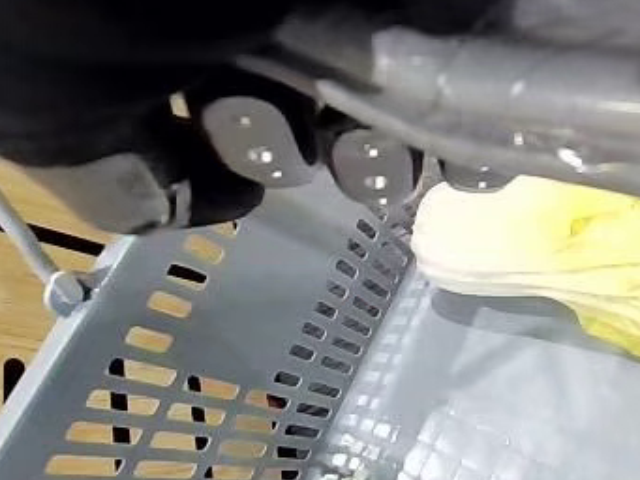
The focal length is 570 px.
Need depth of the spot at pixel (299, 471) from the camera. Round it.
0.36 metres
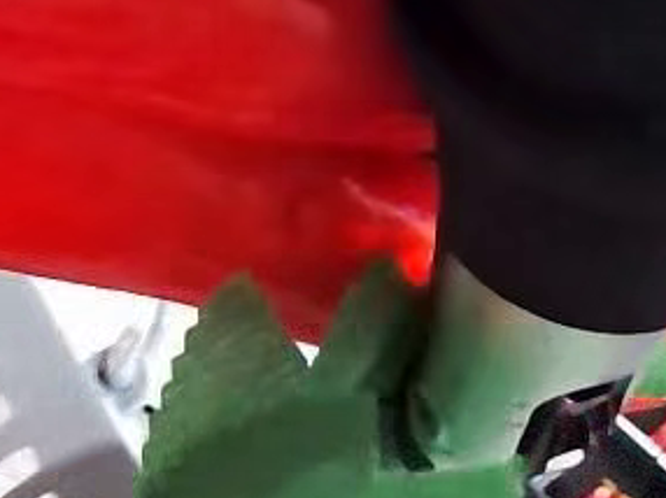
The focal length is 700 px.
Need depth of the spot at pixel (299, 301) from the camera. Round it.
0.10 metres
